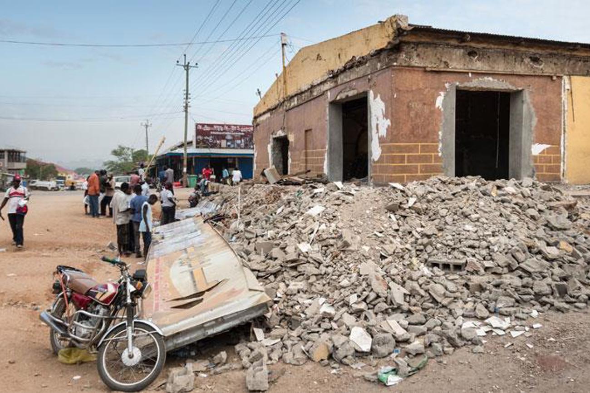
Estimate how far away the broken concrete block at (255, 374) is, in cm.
414.1
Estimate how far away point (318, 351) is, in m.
4.656
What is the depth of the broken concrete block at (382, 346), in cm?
471.9
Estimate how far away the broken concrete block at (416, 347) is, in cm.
459.8
